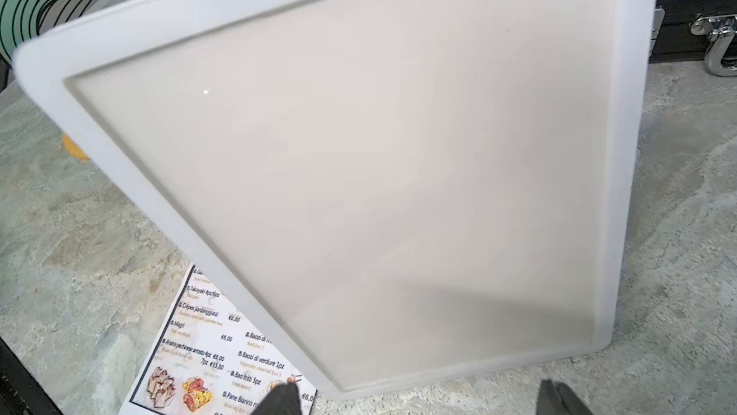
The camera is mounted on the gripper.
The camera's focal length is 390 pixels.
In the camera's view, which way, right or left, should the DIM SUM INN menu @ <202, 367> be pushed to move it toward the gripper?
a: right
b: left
a: right
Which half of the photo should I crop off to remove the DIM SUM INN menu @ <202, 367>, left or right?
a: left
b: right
a: left
